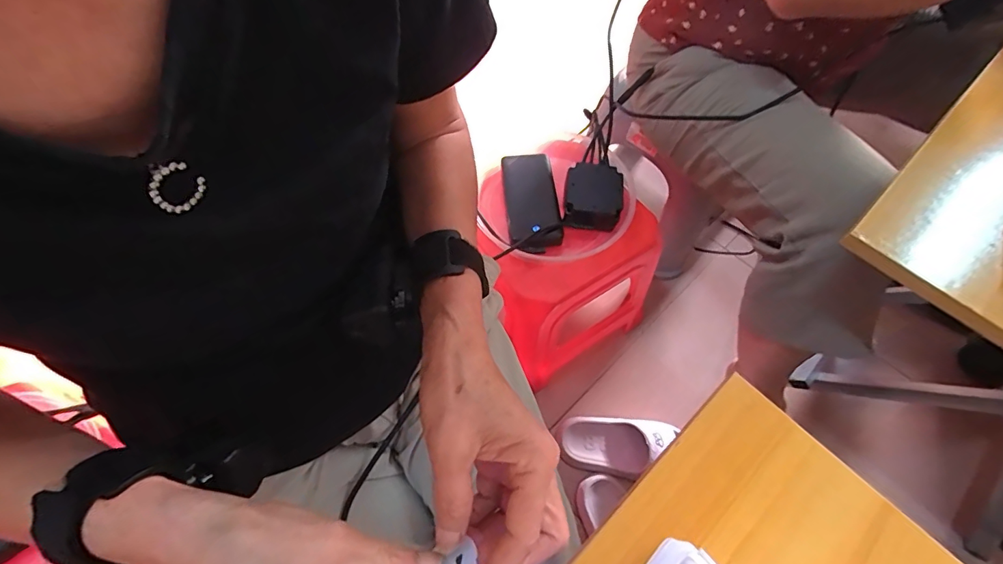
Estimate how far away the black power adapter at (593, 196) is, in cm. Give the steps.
Edges: (605, 160), (605, 231)
Real span ≈ 9.7 cm
Apparent span = 231 − 160 = 71 px
Focal length ≈ 450 px
Distance = focal length × real span / apparent span = 450 × 9.7 / 71 = 61.5 cm
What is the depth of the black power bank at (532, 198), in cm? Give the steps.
Edges: (526, 154), (538, 254)
Real span ≈ 13.9 cm
Apparent span = √((538 − 526)² + (254 − 154)²) = 101 px
Distance = focal length × real span / apparent span = 450 × 13.9 / 101 = 61.9 cm
